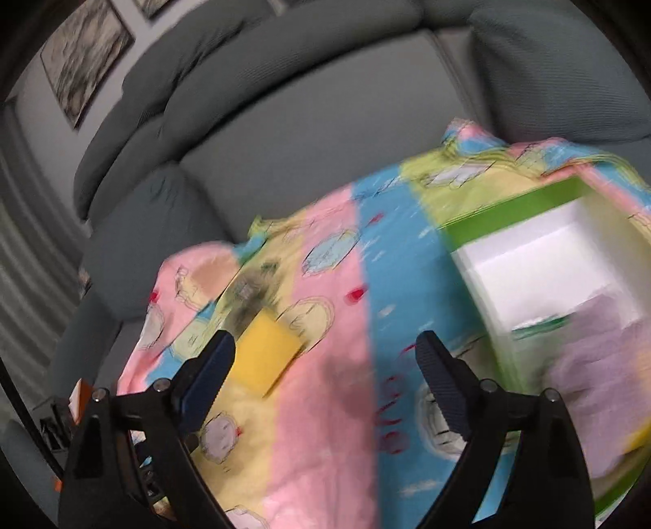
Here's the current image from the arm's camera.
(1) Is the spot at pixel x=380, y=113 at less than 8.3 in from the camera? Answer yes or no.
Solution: No
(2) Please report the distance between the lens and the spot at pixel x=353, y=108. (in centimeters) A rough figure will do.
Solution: About 49 cm
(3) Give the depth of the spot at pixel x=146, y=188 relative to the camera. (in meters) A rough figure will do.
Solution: About 0.49 m
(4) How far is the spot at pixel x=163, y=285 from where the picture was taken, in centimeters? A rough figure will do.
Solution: About 49 cm
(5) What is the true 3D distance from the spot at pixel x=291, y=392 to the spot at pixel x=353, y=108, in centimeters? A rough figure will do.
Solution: About 56 cm
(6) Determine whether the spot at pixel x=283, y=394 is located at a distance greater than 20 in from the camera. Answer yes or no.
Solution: No
